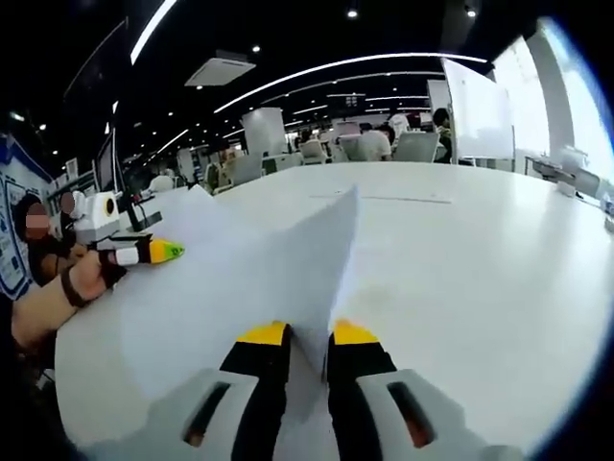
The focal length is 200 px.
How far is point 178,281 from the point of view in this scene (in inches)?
7.79

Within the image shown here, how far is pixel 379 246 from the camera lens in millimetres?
212

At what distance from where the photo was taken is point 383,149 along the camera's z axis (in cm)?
201.9

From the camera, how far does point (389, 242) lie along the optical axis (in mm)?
216

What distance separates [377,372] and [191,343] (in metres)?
0.130

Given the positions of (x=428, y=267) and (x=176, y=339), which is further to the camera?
(x=428, y=267)

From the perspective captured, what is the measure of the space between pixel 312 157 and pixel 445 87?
419.7 cm

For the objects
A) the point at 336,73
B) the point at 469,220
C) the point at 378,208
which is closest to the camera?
the point at 469,220

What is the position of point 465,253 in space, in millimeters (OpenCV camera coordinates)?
(167, 20, 165)

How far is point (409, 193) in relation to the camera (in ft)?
1.205

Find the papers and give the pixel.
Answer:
[278,279]

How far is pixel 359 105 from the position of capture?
2496mm

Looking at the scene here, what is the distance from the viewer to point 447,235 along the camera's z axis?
20.4cm

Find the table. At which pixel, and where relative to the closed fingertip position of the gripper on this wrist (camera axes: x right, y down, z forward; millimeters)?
(460, 250), offset (154, -38, 44)

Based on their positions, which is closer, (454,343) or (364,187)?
(454,343)

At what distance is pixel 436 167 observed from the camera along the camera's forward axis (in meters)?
0.634

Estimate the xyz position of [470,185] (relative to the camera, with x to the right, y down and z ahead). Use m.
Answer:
(0.416, -0.122, 0.380)

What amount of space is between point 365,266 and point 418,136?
1.119 metres

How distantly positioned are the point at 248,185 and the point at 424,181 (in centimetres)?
62.8
